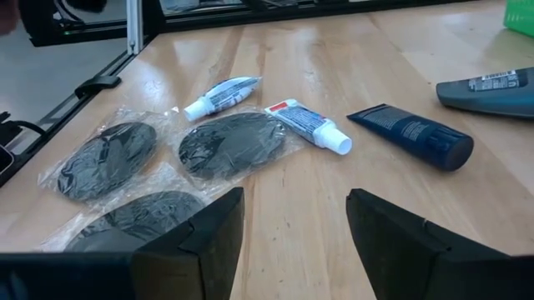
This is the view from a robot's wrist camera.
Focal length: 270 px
Pushing the blue tube at 413,133 over toward the discs at 230,142: left or right, camera view?
Options: right | left
left
Which has fewer pixel columns between it and the image's left edge: the discs at 230,142 or the blue tube at 413,133?
Options: the blue tube | the discs
the discs
